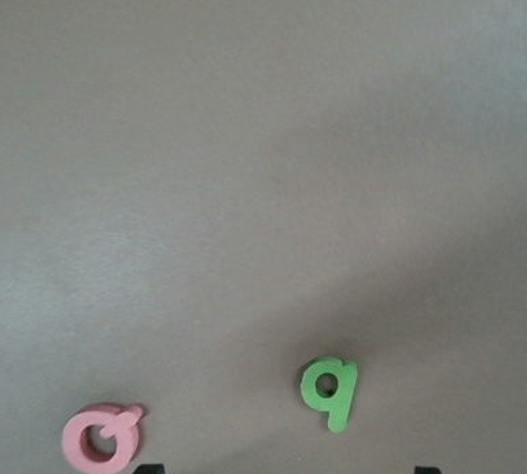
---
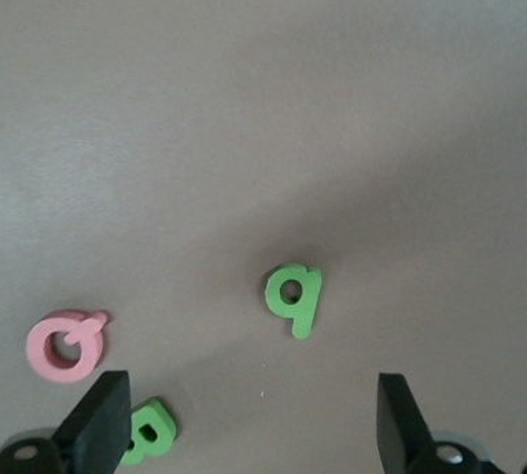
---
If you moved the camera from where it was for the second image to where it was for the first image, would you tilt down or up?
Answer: up
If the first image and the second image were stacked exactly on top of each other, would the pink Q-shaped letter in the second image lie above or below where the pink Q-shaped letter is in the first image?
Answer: above
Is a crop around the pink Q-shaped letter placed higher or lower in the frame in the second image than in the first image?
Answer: higher
